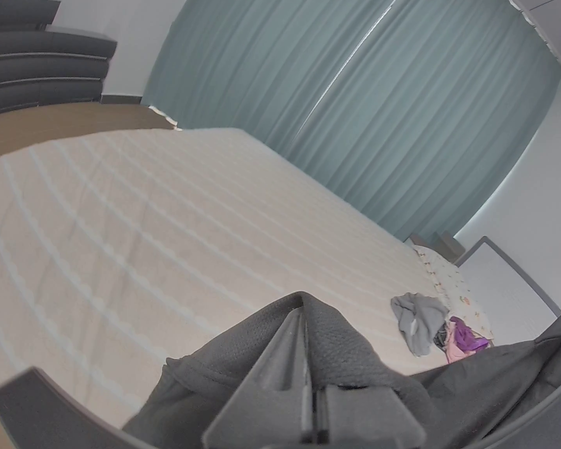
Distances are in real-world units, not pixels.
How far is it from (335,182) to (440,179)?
89.0 cm

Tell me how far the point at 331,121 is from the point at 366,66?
498mm

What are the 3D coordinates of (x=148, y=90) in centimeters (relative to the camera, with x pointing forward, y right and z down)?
(162.8, -139.2, -129.8)

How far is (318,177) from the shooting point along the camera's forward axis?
156.9cm

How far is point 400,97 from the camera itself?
1129 mm

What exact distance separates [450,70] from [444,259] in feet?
4.768

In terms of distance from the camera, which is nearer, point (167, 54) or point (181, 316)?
point (181, 316)

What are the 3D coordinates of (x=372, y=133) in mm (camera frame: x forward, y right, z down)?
(1306, 670, -677)

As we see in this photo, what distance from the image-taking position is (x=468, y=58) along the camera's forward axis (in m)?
0.802

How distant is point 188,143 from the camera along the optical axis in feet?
2.411

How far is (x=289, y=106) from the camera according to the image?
138.6cm

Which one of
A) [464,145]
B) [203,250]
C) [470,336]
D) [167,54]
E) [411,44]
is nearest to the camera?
[203,250]

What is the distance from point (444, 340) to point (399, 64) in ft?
5.528

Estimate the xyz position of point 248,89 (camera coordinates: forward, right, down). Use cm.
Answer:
(140.4, -28.2, -105.5)

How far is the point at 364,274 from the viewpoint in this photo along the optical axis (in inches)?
26.45

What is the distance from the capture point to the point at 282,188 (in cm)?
87.9

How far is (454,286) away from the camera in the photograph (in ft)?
2.791

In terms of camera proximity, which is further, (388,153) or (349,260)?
(388,153)

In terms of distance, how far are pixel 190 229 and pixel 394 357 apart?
586mm

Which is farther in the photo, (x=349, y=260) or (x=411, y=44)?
(x=411, y=44)

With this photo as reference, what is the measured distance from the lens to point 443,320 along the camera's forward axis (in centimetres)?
52.6

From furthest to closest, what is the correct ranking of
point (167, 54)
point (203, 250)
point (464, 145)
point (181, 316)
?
point (167, 54)
point (464, 145)
point (203, 250)
point (181, 316)

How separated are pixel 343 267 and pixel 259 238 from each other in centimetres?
29.9
